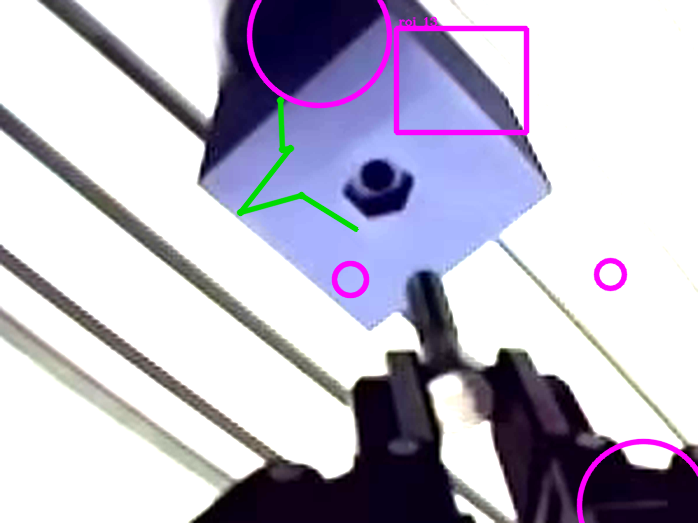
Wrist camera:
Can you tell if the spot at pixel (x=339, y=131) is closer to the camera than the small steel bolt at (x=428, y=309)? No
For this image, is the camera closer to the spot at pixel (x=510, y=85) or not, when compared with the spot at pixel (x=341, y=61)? No
